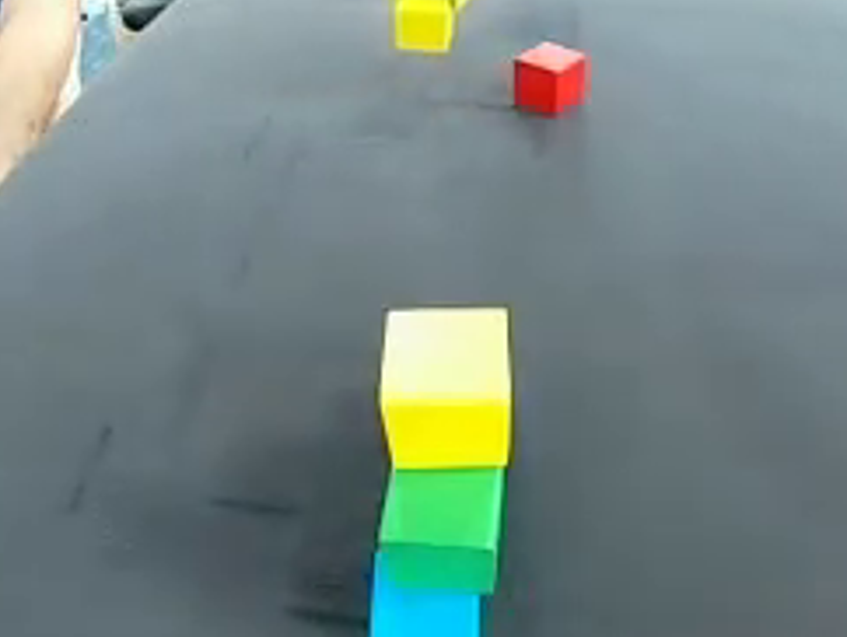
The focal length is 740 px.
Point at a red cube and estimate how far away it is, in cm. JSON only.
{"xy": [554, 71], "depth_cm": 37.4}
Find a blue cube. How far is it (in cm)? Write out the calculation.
Pixel: (421, 624)
Edges: (372, 617), (481, 617)
Size in pixels = 481 - 372 = 109 px
Physical size: about 3.1 cm
Distance = focal length * physical size / size in pixels = 740 * 3.1 / 109 = 21.0 cm
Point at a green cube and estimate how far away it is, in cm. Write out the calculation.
Pixel: (446, 516)
Edges: (436, 590), (444, 472)
Size in pixels = sqrt((444 - 436)^2 + (590 - 472)^2) = 118 px
Physical size: about 3.2 cm
Distance = focal length * physical size / size in pixels = 740 * 3.2 / 118 = 20.1 cm
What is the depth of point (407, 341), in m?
0.181
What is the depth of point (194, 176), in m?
0.368
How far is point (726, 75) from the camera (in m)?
0.435
